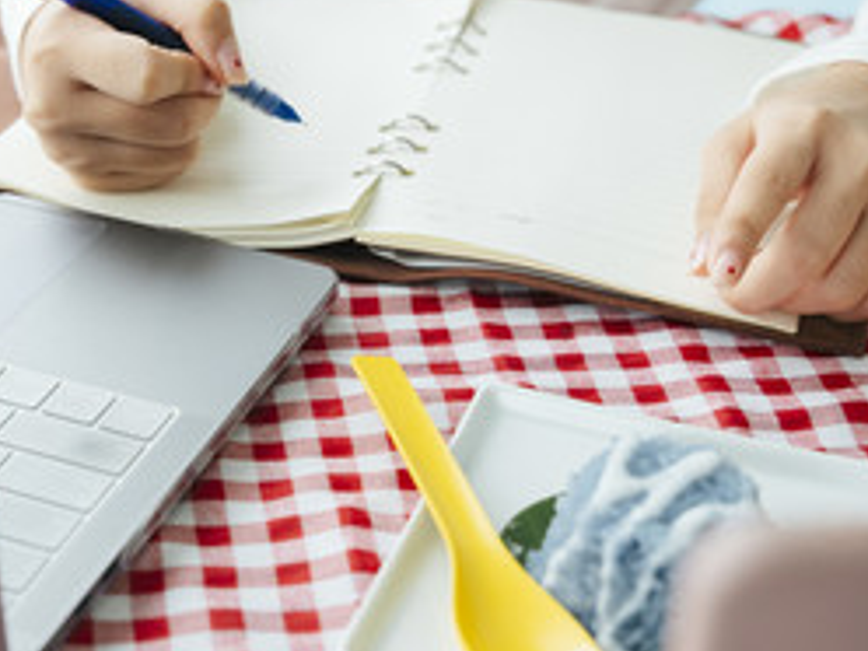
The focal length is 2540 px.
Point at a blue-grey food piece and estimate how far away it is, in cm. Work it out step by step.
Pixel: (635, 537)
Endpoints: (586, 628), (694, 442)
Apparent span = sqrt((694 - 586)**2 + (628 - 442)**2) = 215 px
Actual span ~ 5.4 cm
Depth = focal length * actual span / apparent span = 2540 * 5.4 / 215 = 63.8 cm
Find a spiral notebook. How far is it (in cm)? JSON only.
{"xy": [463, 145], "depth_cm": 85.7}
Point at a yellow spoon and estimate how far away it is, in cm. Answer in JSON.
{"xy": [491, 572], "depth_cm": 65.9}
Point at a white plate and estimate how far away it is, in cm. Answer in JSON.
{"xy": [533, 470], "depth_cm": 70.5}
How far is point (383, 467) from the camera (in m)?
0.72
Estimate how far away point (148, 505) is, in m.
0.69
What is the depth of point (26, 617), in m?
0.65
